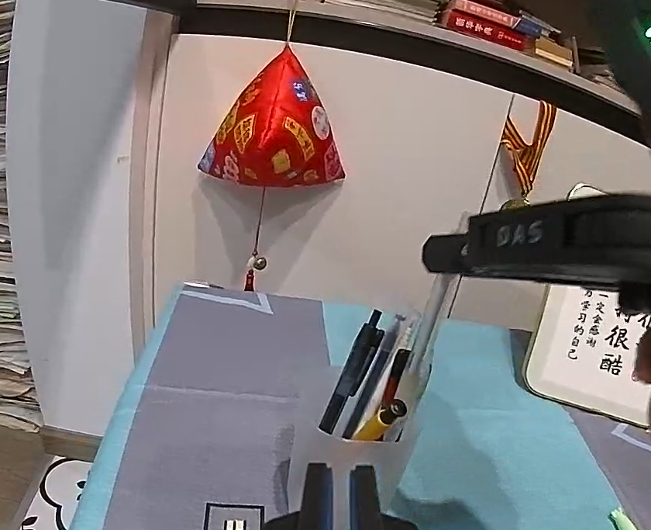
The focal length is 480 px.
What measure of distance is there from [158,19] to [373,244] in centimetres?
49.3

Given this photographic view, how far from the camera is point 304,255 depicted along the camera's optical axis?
0.778 m

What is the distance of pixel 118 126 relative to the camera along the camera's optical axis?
626 millimetres

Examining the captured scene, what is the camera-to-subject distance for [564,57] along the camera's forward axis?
0.724m

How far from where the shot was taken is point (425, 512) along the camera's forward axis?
11.93 inches

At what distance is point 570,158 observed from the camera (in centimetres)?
71.2

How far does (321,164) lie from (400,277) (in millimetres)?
252

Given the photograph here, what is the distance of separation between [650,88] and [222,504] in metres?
0.320

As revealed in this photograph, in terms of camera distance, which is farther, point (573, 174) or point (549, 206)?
point (573, 174)

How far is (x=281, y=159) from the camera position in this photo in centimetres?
57.7

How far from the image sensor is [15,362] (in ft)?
2.828

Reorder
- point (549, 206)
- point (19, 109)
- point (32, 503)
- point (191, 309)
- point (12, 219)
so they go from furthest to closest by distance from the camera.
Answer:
point (32, 503) → point (12, 219) → point (19, 109) → point (191, 309) → point (549, 206)

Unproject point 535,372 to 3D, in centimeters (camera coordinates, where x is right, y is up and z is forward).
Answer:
(22.6, -10.8, 46.5)

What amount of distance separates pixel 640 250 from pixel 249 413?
0.332m

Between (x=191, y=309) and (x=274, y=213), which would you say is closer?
(x=191, y=309)

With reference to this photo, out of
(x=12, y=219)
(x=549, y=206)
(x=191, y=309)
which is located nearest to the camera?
(x=549, y=206)

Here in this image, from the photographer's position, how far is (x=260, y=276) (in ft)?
2.603

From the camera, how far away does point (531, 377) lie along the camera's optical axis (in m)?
0.466

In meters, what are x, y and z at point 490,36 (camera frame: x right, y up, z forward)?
(0.250, 0.373, 0.660)

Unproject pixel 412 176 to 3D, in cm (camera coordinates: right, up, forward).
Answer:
(13.3, 14.1, 72.9)

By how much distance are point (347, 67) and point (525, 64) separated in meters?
0.282

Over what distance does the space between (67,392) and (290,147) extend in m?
0.643
